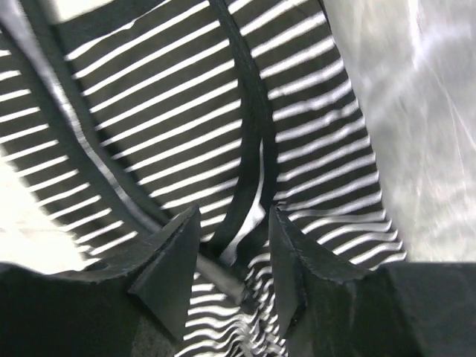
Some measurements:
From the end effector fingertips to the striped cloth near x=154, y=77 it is 0.079 m.
